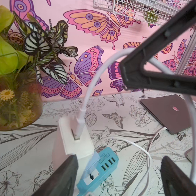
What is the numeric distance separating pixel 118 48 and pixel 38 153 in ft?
1.533

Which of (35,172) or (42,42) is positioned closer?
(42,42)

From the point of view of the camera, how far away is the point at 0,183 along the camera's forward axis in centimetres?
28.5

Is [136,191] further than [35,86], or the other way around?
[35,86]

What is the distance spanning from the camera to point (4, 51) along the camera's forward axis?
283 mm

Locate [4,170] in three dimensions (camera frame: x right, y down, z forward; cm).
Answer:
(-19.9, 14.9, 30.5)

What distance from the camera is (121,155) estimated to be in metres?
0.344

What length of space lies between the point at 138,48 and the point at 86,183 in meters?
0.279

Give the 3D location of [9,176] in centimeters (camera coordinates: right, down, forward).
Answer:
(-18.6, 15.7, 29.6)

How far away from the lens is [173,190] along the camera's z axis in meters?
0.070

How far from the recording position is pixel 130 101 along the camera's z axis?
22.56 inches

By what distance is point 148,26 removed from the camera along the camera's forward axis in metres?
0.524

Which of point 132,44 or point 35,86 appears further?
point 132,44

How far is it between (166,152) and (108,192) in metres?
0.219

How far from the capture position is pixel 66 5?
1.303ft

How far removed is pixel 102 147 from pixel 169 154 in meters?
0.222

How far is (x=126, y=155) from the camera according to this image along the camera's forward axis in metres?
0.344
